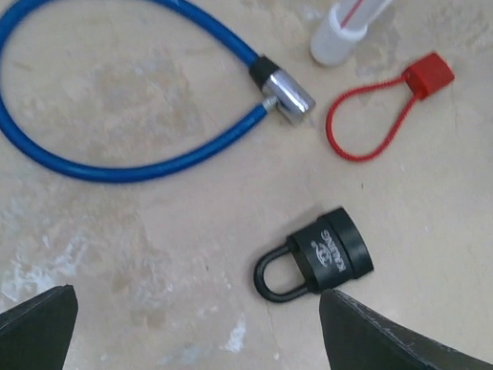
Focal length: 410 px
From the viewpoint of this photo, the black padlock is 309mm away.
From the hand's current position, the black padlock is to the right.
